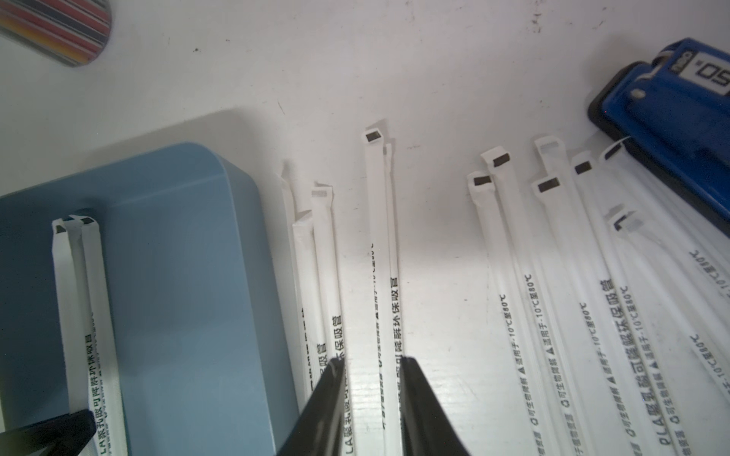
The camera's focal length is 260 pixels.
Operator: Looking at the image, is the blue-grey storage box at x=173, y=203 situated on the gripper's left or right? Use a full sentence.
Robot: Relative to the gripper, the blue-grey storage box at x=173, y=203 is on the left.
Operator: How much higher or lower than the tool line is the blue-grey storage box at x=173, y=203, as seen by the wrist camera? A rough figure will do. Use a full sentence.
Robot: Looking through the wrist camera, the vertical separation between the gripper's forward line and the blue-grey storage box at x=173, y=203 is 2 cm up.
